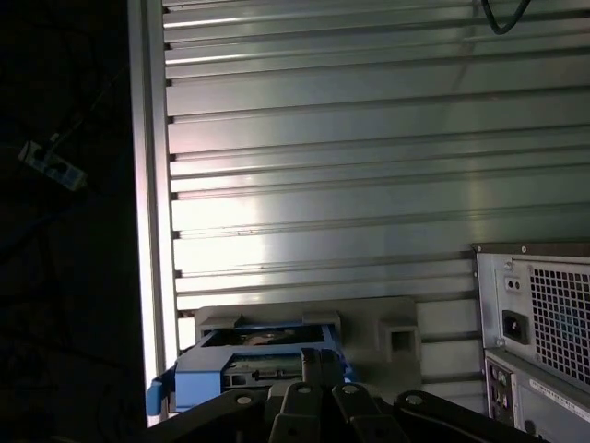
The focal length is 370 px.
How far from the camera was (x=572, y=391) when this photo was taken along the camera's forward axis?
24.2cm

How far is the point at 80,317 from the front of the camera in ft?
3.911

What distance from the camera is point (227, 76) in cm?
37.7

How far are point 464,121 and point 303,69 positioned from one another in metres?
0.172

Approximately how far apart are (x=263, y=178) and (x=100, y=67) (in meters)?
1.186

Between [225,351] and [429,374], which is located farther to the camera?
[429,374]

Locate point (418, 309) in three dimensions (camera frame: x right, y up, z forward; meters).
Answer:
(0.122, -0.082, 0.360)

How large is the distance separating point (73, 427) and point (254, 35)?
1365 mm

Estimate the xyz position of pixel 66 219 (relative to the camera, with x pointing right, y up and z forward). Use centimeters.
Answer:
(-76.2, 2.4, 120.7)

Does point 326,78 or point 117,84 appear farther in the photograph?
point 117,84

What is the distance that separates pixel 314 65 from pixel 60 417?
54.48 inches

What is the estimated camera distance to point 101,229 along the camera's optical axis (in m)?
1.206

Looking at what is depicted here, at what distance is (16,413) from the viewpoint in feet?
3.893

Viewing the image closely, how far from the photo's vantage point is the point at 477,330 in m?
0.357

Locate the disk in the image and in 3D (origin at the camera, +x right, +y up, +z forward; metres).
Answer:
[262,355], at (-0.022, -0.085, 0.240)

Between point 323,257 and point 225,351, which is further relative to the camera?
point 323,257

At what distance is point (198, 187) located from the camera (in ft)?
1.218

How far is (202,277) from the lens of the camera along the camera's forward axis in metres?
0.367
